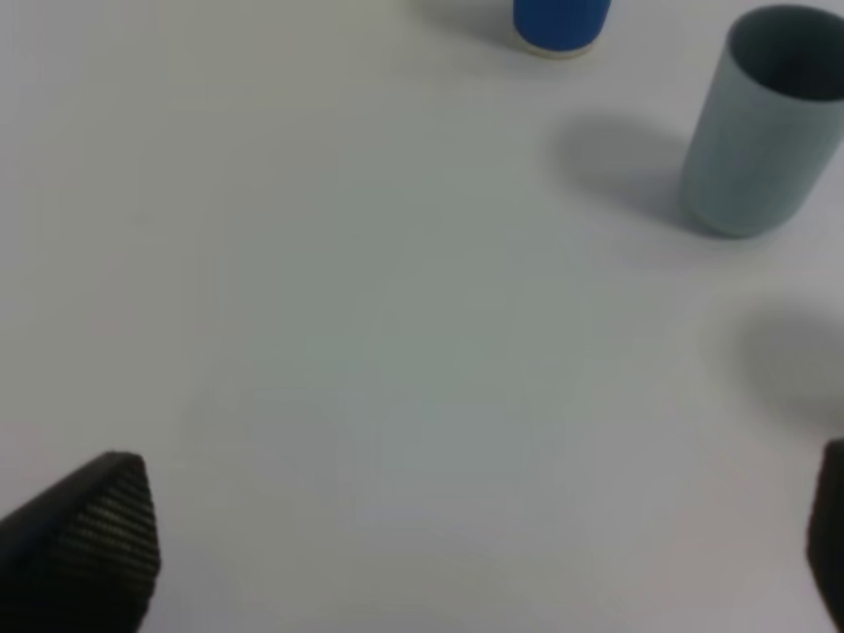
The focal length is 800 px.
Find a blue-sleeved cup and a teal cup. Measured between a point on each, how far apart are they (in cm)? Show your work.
Blue-sleeved cup: at (561, 29), depth ≈ 44.2 cm
Teal cup: at (769, 132), depth ≈ 33.3 cm
Gap in the image plane ≈ 10.7 cm
Depth gap = 44.2 − 33.3 = 10.9 cm
Distance = √(gap in the image plane² + depth gap²) = √(10.7² + 10.9²) = 15.3 cm
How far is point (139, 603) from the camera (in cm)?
11.6
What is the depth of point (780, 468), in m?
0.327
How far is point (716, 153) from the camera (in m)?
0.360
